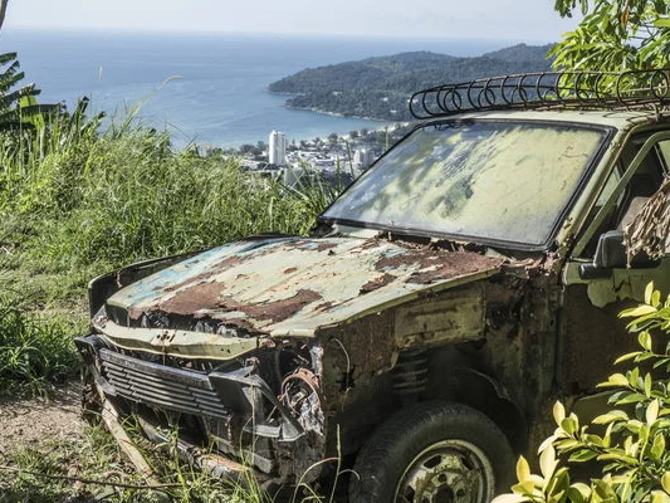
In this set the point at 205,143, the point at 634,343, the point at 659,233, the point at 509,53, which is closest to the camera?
the point at 659,233

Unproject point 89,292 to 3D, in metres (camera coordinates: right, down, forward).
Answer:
(-1.11, 0.18, 4.29)

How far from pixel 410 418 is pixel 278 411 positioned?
0.47m

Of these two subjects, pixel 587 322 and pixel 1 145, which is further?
pixel 1 145

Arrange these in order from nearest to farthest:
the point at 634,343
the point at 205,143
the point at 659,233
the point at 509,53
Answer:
the point at 659,233 < the point at 634,343 < the point at 205,143 < the point at 509,53

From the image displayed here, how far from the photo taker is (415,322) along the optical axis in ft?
11.1

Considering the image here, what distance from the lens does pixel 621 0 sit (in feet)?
20.5

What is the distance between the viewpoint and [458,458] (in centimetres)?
346

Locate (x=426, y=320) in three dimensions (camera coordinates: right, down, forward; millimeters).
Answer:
(330, 246, 3394)

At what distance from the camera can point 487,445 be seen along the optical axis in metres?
3.49

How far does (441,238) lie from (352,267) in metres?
0.51

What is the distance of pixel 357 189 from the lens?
4901 mm

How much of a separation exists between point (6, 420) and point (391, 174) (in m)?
2.33

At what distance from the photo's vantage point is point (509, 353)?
12.0ft

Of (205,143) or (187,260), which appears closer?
(187,260)

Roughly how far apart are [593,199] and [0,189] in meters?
7.23

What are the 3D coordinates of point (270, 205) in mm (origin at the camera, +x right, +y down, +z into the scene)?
(-550, -394, 8127)

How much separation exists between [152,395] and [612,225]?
1.98m

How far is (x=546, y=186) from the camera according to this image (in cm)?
405

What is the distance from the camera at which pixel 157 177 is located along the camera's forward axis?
8.73 meters

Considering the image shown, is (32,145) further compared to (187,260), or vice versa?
(32,145)

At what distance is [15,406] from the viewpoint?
505 centimetres

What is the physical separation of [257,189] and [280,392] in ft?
18.3
